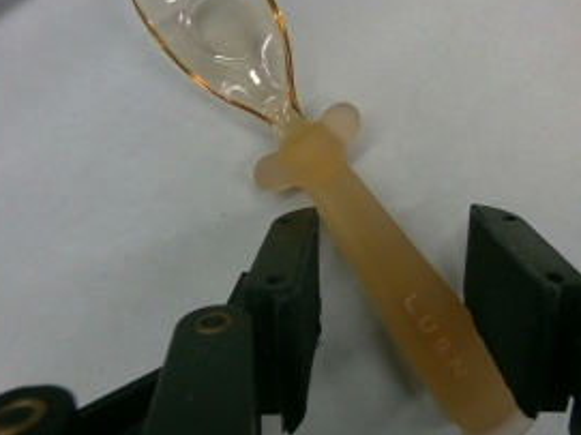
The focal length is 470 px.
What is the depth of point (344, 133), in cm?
11.1
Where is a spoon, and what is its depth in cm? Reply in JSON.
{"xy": [206, 5], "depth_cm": 10.6}
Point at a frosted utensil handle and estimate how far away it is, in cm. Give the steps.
Pixel: (423, 313)
Opposite edges: (291, 129), (522, 429)
Span in pixels = sqrt((522 - 291)**2 + (429 - 129)**2) = 379 px
True span ~ 7.8 cm
Depth = focal length * true span / span in pixels = 470 * 7.8 / 379 = 9.7 cm
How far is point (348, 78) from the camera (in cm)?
11.4
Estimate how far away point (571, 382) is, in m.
0.069
